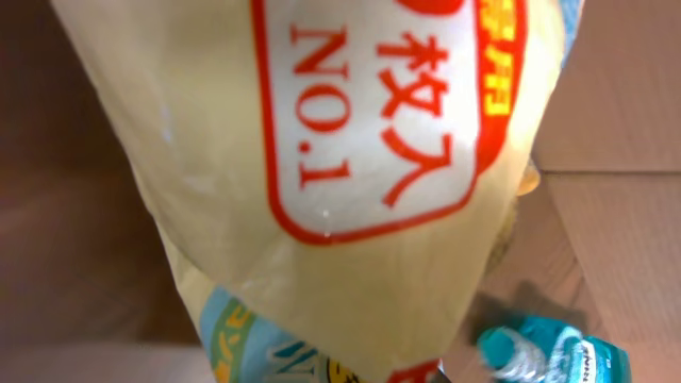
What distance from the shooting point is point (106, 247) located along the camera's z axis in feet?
0.45

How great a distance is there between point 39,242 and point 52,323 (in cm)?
3.1

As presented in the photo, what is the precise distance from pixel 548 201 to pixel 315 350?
0.30 metres

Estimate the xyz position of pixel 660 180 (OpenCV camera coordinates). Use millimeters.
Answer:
(222, -7, 235)

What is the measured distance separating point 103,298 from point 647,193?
0.34 m

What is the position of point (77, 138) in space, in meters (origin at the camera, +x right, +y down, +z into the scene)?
(-0.099, -0.019, 0.130)

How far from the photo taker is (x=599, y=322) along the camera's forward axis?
35.3 cm

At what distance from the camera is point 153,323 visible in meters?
0.14

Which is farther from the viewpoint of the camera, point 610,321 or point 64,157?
point 610,321

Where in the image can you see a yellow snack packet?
[351, 234]

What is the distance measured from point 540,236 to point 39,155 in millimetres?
331

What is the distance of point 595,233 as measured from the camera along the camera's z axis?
29.6 cm

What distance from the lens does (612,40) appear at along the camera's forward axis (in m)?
0.20

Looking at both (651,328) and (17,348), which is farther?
(651,328)

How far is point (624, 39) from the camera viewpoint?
20.0 cm

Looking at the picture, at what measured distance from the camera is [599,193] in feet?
0.89

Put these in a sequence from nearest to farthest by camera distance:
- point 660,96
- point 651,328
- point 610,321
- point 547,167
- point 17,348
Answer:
point 17,348
point 660,96
point 547,167
point 651,328
point 610,321

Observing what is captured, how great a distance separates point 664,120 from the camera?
21.2cm
